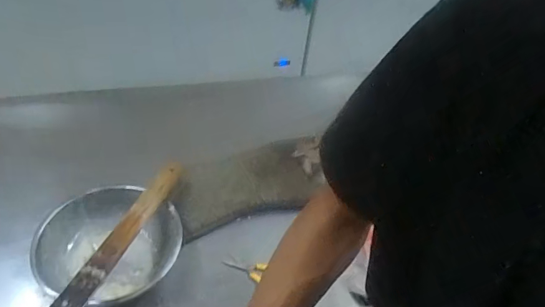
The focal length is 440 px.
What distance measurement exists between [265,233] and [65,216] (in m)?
0.347

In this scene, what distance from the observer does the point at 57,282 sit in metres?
0.690

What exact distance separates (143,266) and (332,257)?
40.2cm

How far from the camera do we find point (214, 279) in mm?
742

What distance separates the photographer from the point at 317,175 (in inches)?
35.37

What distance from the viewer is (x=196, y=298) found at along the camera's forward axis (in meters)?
0.716

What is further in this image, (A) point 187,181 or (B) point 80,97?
(B) point 80,97

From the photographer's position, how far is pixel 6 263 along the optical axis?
28.57 inches

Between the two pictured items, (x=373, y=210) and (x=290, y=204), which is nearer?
(x=373, y=210)

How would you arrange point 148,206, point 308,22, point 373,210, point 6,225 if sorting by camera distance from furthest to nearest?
point 308,22 → point 6,225 → point 148,206 → point 373,210

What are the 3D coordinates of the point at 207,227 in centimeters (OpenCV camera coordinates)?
(-11.8, 13.5, 79.3)

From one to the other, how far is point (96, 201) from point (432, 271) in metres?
0.575

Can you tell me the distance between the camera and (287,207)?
852mm

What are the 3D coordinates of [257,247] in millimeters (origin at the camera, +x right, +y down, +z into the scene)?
(-28, 169, 787)

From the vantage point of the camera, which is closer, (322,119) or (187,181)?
(187,181)

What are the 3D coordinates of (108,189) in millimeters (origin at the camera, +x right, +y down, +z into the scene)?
(-289, 63, 762)

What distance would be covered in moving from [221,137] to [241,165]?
0.276m

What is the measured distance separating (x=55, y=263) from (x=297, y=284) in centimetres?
45.8

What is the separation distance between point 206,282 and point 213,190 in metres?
0.171

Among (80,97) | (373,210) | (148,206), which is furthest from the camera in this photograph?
(80,97)

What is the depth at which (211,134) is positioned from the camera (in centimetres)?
112.3

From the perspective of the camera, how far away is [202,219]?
79.4cm

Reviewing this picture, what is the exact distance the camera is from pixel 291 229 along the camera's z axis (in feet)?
1.551
